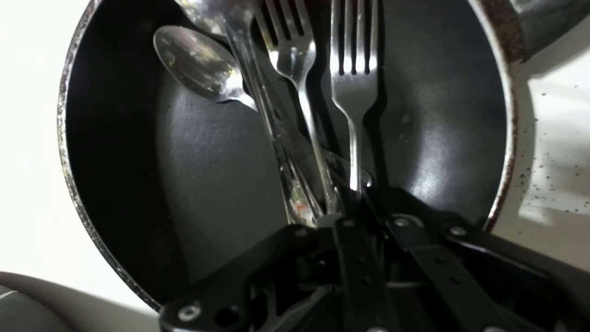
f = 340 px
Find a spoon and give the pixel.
column 198, row 64

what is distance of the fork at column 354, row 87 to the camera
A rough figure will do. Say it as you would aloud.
eighteen centimetres

